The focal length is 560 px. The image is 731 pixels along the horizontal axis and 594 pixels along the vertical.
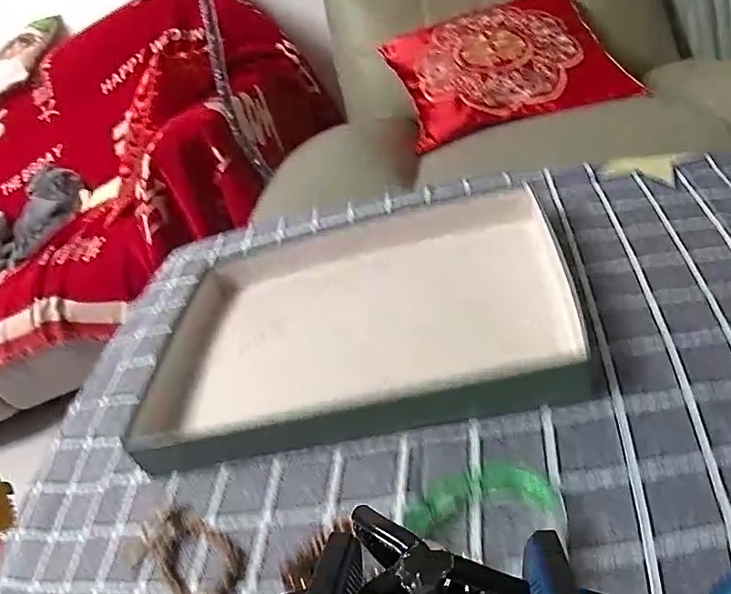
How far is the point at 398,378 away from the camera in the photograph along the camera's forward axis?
337 mm

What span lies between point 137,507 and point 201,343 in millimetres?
152

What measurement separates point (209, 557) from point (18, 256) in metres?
1.41

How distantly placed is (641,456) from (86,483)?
378 millimetres

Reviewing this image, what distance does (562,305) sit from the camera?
34.3 centimetres

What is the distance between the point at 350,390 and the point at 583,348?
14.6cm

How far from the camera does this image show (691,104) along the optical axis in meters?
0.76

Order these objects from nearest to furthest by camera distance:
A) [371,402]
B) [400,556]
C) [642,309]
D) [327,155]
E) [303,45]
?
[400,556] → [371,402] → [642,309] → [327,155] → [303,45]

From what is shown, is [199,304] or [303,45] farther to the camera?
[303,45]

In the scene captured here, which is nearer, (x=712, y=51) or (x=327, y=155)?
(x=327, y=155)

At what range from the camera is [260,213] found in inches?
33.20

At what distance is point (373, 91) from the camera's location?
3.989ft

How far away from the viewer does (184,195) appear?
99.7 centimetres

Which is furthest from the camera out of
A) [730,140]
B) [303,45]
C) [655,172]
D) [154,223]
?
[303,45]

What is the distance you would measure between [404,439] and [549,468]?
0.272 ft

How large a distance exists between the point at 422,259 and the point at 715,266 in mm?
221

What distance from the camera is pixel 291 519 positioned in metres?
0.28

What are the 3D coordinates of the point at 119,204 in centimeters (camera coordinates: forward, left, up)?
(120.2, 56.7, 23.3)

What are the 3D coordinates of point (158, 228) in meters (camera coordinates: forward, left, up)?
(1.010, 0.390, 0.140)

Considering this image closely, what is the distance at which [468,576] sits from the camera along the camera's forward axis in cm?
10.4

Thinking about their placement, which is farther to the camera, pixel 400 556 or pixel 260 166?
pixel 260 166

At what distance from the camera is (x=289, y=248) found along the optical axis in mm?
480

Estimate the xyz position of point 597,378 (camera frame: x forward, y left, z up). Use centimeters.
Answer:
(28.7, -12.7, -4.2)
